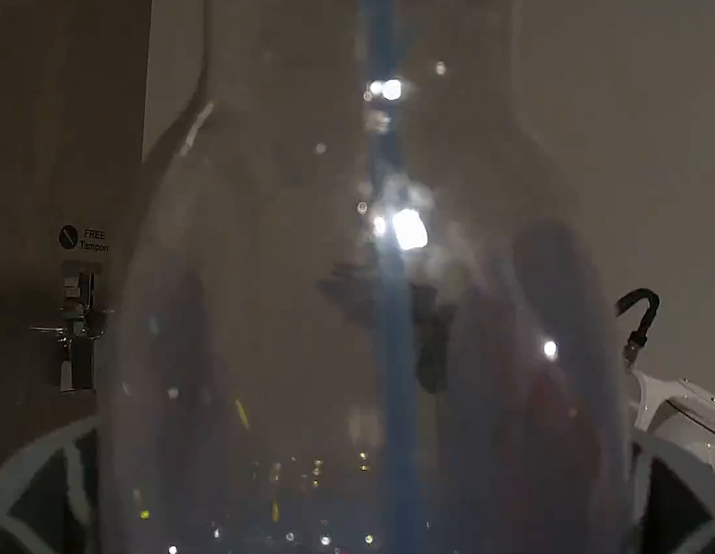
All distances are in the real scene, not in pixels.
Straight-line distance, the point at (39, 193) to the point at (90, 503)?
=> 355 mm
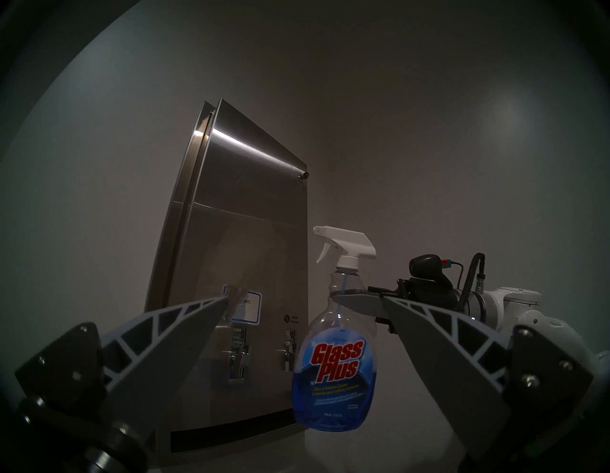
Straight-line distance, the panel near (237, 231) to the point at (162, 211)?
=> 135 mm
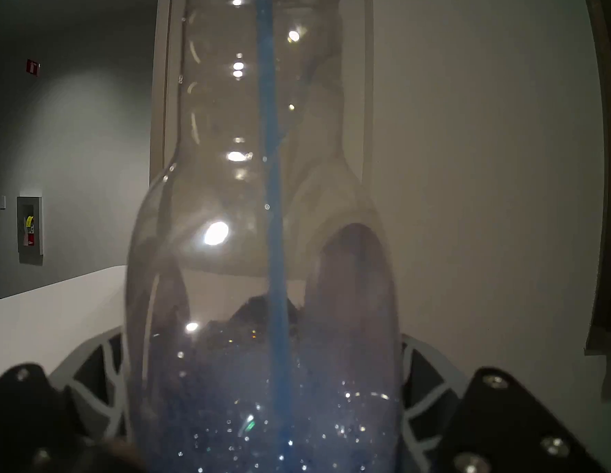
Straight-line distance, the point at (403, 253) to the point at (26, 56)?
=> 3755 mm
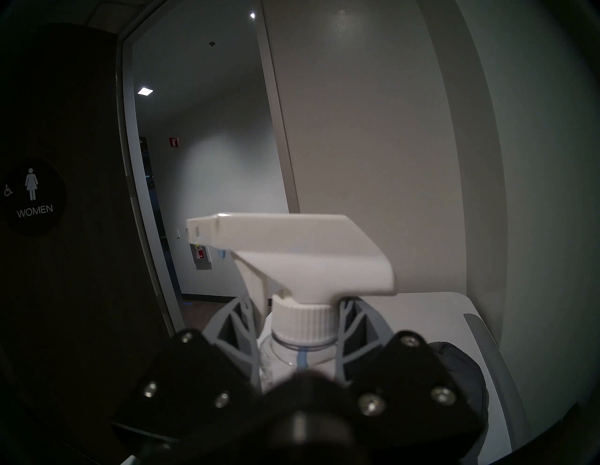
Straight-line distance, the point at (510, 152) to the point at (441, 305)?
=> 351 mm
